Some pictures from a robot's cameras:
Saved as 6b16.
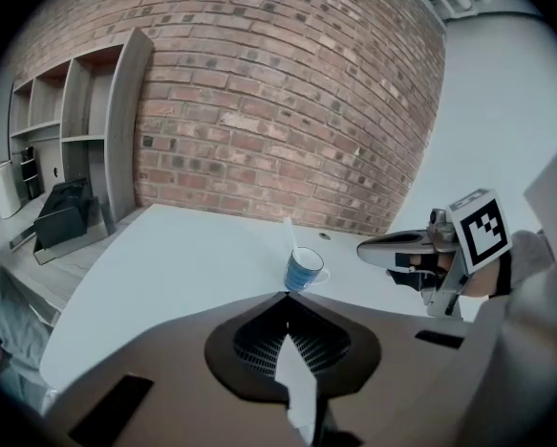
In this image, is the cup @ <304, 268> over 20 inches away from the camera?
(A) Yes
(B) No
B
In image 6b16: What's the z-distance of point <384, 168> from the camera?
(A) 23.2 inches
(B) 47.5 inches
A
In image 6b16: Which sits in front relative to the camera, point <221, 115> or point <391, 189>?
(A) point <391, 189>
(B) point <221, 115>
B
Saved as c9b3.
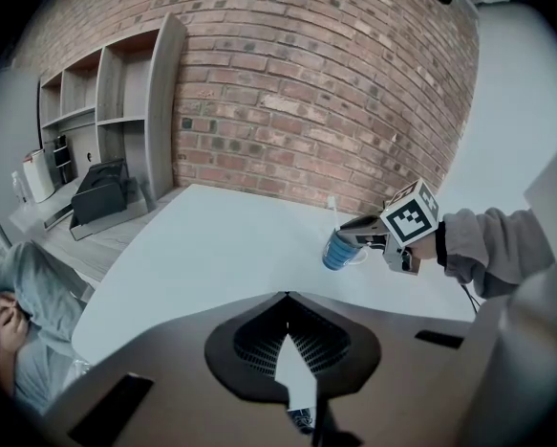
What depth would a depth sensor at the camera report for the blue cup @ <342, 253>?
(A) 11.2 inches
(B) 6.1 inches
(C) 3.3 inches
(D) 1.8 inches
A
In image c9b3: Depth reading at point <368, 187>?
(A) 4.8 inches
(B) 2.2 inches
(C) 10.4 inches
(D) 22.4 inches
D
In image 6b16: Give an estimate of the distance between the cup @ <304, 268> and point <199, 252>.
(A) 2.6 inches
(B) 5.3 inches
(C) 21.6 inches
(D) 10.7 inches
D
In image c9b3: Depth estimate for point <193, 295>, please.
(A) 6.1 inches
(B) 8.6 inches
B
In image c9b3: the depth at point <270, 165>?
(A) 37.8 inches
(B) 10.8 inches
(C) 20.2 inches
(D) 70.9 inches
C
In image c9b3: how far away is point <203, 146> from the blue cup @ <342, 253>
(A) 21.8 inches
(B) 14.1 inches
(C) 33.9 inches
A
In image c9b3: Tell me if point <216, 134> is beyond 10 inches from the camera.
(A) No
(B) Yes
B
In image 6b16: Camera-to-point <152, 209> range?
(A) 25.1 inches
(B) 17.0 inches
B
